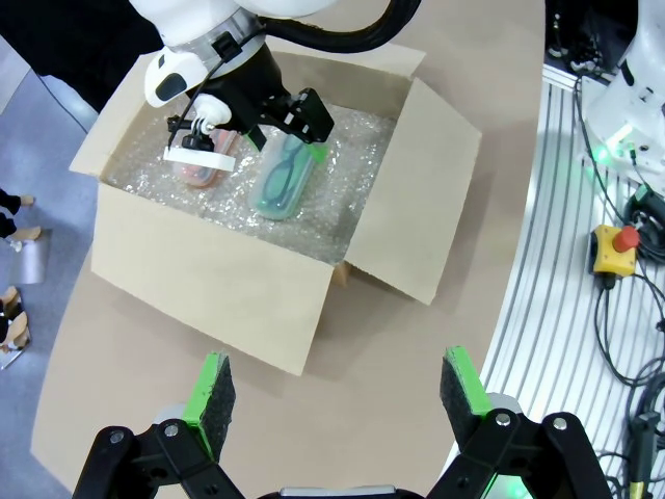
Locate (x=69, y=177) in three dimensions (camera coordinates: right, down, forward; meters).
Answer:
(-1.489, -0.442, 1.744)

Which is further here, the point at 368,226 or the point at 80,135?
the point at 80,135

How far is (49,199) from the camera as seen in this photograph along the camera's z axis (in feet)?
5.66

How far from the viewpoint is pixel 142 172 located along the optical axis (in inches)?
19.62

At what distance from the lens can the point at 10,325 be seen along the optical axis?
4.808ft

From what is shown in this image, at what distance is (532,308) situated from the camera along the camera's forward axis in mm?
562

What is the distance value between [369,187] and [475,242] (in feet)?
0.50

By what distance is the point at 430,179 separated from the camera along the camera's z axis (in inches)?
15.96

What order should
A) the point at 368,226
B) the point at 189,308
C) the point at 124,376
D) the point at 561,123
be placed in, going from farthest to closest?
1. the point at 561,123
2. the point at 124,376
3. the point at 189,308
4. the point at 368,226

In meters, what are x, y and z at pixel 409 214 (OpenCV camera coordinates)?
(0.082, -0.043, 0.390)

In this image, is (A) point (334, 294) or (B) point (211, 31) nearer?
(B) point (211, 31)

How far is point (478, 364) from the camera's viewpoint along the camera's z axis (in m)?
0.41

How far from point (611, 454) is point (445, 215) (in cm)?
53.7

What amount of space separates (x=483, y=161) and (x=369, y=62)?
0.20 metres

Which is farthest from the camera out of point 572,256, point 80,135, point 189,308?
point 80,135

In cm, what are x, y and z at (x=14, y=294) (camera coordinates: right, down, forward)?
(-174.3, 21.6, 153.3)

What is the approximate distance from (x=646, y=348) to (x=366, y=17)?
0.80 metres

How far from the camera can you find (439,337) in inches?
16.90

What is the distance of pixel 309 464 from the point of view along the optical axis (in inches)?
15.89

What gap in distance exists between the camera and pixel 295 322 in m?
0.38

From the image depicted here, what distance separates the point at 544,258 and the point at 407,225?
35.0cm

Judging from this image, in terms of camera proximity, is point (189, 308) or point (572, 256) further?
point (572, 256)

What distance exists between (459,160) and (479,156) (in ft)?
0.27
